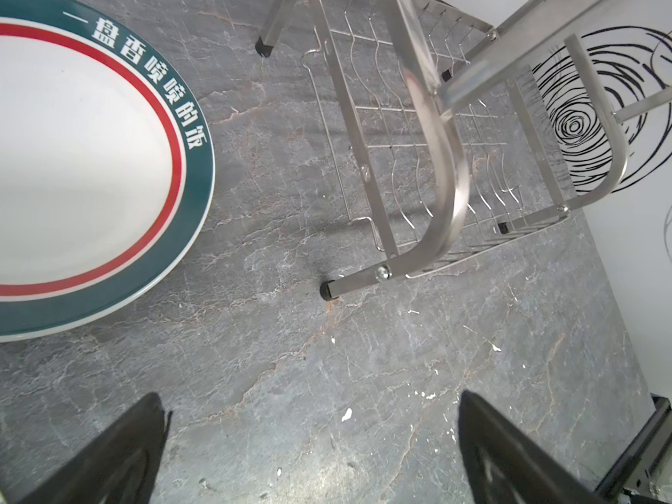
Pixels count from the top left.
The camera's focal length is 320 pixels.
Question: sideways offset the steel dish rack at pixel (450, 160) vs gripper
Answer in meters.
Answer: Right by 0.069 m

Question: Which way in the onboard image, up or down, gets the tool pointing at the green-rimmed plate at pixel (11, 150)?
Answer: Up

Question: remaining TCP advance to the steel dish rack (meters)?
Answer: 0.089 m

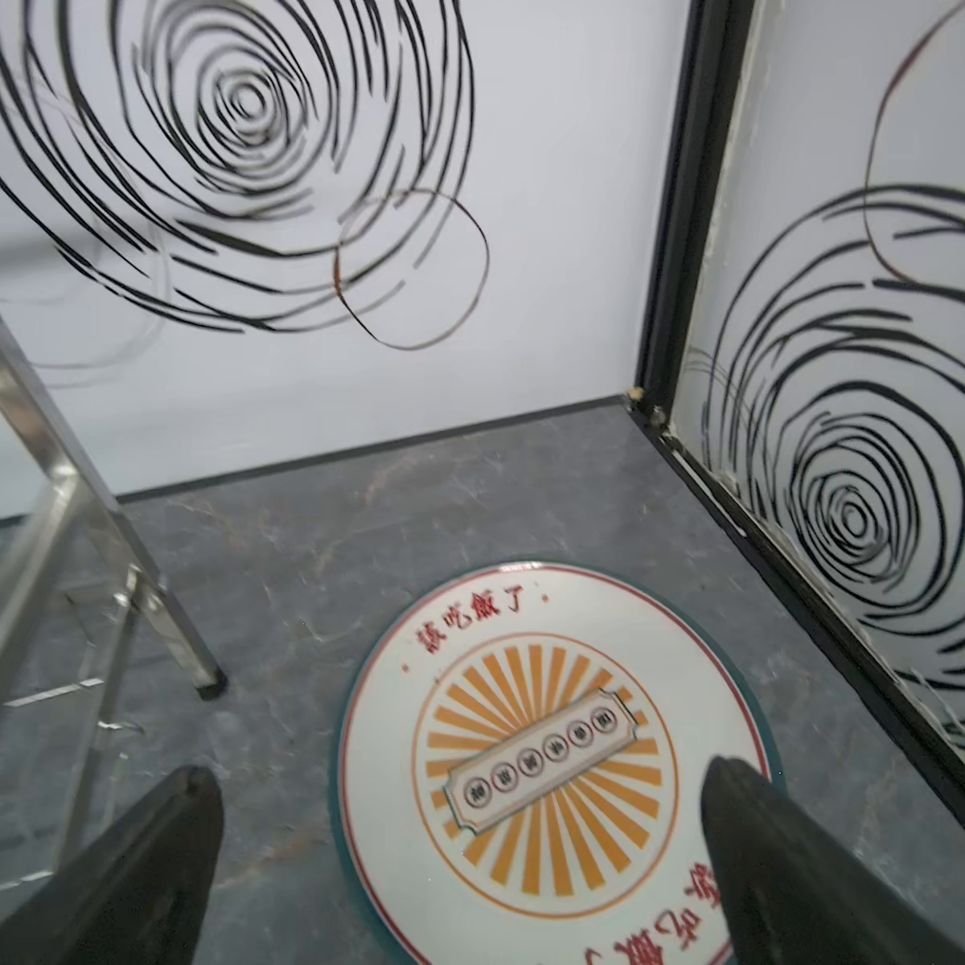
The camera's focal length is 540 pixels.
Question: sideways offset the orange sunburst plate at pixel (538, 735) vs gripper
Answer in meters.
Answer: Right by 0.042 m

Question: remaining TCP advance to the orange sunburst plate (meters)?
Answer: 0.122 m

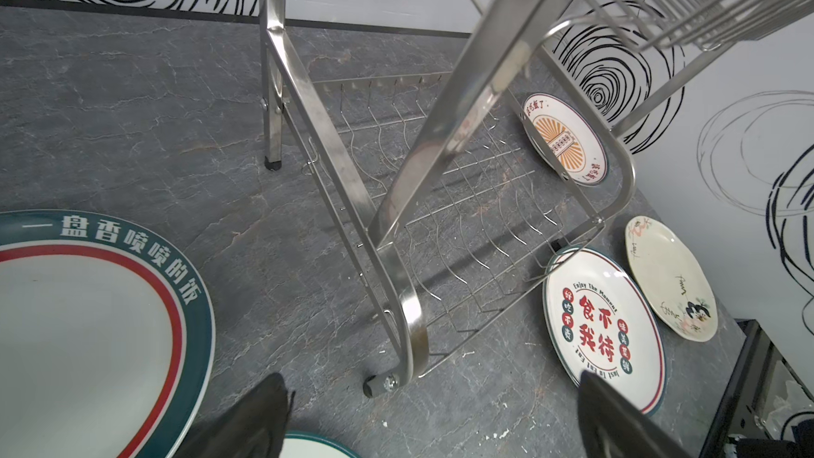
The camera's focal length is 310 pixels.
Question: sideways offset the green-rim plate at pixel (89, 335) vs gripper
Answer in meters.
Answer: Left by 0.229 m

Question: remaining TCP advance to the green-rim plate at pixel (89, 335) (meters)?
Answer: 0.091 m

